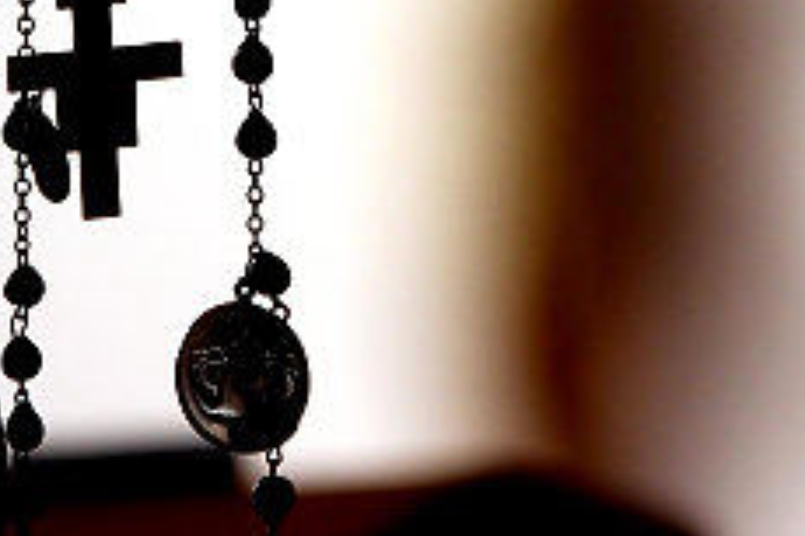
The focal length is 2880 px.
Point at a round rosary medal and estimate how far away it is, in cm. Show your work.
Position in the image: (243, 380)
Edge pixels: (225, 303), (257, 450)
Size in pixels = √((257 - 225)² + (450 - 303)²) = 150 px
Real size ≈ 2.4 cm
Distance = focal length × real size / size in pixels = 2880 × 2.4 / 150 = 46.1 cm
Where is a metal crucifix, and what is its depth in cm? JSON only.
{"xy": [96, 82], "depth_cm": 44.6}
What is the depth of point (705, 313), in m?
0.55
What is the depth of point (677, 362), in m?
0.55
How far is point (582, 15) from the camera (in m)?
0.55
